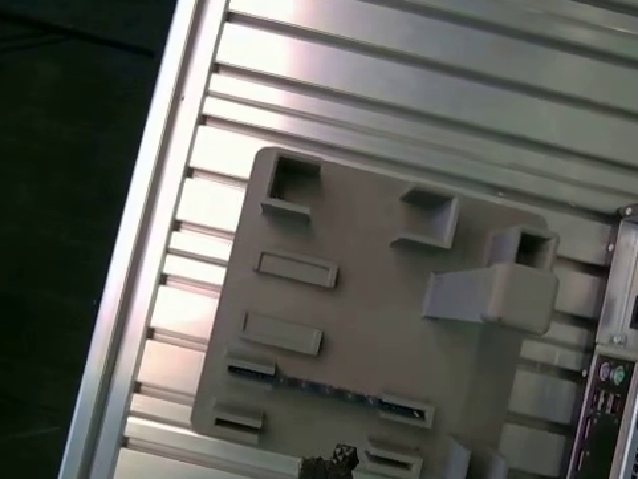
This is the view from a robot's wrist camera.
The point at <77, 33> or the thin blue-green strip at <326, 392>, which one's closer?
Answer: The thin blue-green strip at <326, 392>.
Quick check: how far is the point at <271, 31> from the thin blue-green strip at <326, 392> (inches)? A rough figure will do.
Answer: Approximately 10 in.
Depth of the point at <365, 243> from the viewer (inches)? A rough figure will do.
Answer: Approximately 15 in.
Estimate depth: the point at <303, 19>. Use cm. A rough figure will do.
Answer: Approximately 40 cm.
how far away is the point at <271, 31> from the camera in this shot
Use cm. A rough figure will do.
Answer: Approximately 40 cm.
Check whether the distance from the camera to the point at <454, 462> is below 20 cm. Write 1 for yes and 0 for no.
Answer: 0
